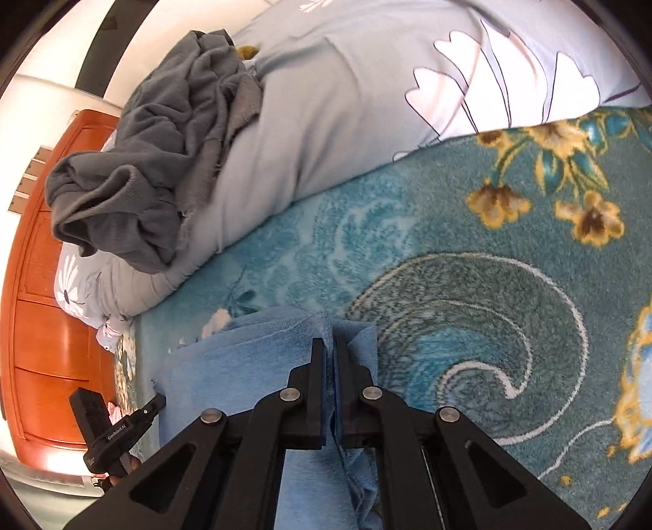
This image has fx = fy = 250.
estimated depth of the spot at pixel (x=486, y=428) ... 79 millimetres.
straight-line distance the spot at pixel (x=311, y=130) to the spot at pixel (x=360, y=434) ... 150 millimetres.
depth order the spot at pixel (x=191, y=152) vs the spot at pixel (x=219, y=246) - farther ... The spot at pixel (x=219, y=246).
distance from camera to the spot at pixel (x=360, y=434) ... 64 millimetres.
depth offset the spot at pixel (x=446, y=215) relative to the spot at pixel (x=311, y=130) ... -20 millimetres.
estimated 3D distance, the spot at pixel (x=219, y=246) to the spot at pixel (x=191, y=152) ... 87 millimetres.
